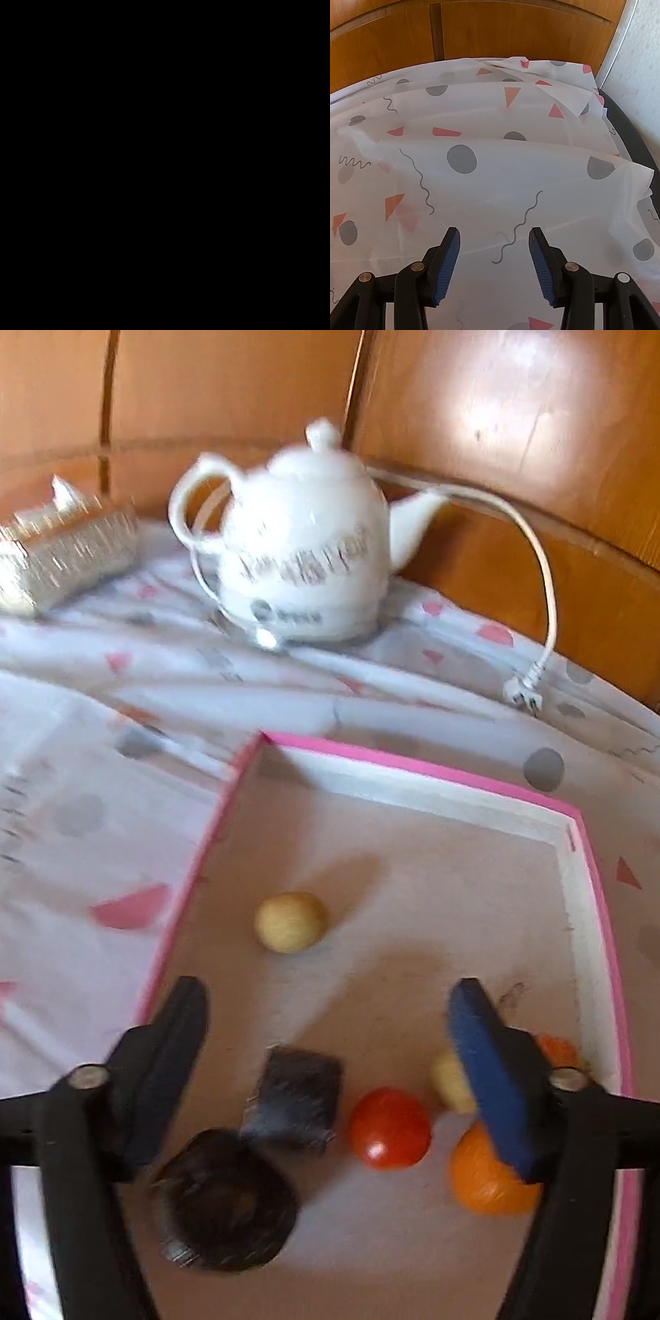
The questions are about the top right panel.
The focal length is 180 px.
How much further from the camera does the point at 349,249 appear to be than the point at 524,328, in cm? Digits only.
2.3
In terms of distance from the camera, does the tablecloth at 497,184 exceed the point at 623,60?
No.
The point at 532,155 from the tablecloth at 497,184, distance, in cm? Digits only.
4.5
